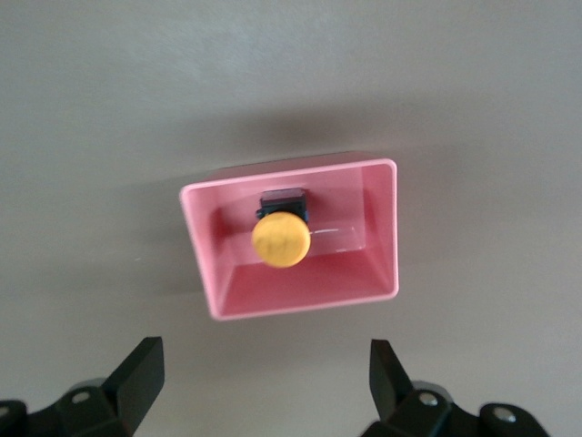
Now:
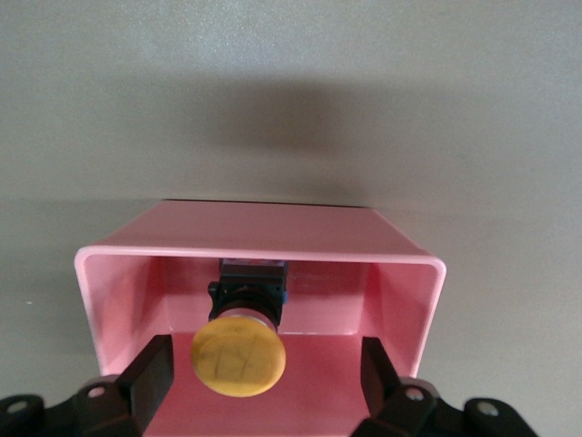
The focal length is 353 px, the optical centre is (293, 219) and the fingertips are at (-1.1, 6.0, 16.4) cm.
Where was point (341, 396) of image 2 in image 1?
[357, 280]
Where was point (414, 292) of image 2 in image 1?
[382, 188]
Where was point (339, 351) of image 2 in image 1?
[354, 258]
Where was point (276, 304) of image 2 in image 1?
[300, 214]
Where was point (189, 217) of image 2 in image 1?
[238, 170]
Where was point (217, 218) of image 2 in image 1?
[255, 168]
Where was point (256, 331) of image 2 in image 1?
[288, 218]
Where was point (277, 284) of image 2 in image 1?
[299, 204]
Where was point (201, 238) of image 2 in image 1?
[249, 174]
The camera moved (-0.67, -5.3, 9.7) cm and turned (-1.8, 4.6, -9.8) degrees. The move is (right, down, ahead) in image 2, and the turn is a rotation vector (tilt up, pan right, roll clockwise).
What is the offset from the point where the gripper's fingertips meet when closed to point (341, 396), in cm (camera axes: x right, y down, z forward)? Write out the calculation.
In image 1: (357, 280)
Lens distortion: small
Corrected for the turn = (357, 280) rotated by (1.8, -4.6, 9.8) degrees = (318, 276)
Shift in y = 276 - 396 = -120 px
Pixels from centre = 276 - 219 = 57 px
Depth = (focal length * move down - pixels from centre * move ahead) / shift = (353 * (-5.3) - 57 * 9.7) / (-120) = (-1870.9 - 552.9) / (-120) = -2423.8 / (-120) = 20.2 cm
Right of the camera = (x - centre x) * depth / focal length = (341 - 293) * 20.2 / 353 = 2.7 cm
Down from the camera = (y - centre y) * depth / focal length = (396 - 219) * 20.2 / 353 = 10.1 cm
From the fingertips = (right, down, depth) - fingertips = (2.7, 10.1, 20.2) - (-1.1, 6.0, 16.4) = (3.8, 4.1, 3.8) cm
Between the fingers? no
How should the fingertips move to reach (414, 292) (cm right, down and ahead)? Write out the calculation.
In image 1: (382, 188)
Lens distortion: small
Corrected for the turn = (382, 188) rotated by (1.8, -4.6, 9.8) degrees = (358, 190)
Shift in y = 190 - 292 = -102 px
Pixels from centre = 190 - 219 = -29 px
Depth = (focal length * move down - pixels from centre * move ahead) / shift = (353 * (-5.3) - (-29) * 9.7) / (-102) = (-1870.9 - (-281.3)) / (-102) = -1589.6 / (-102) = 15.6 cm
Right of the camera = (x - centre x) * depth / focal length = (414 - 293) * 15.6 / 353 = 5.3 cm
Down from the camera = (y - centre y) * depth / focal length = (292 - 219) * 15.6 / 353 = 3.2 cm
From the fingertips = (right, down, depth) - fingertips = (5.3, 3.2, 15.6) - (-1.1, 6.0, 16.4) = (6.4, -2.8, -0.8) cm
Between the fingers? no
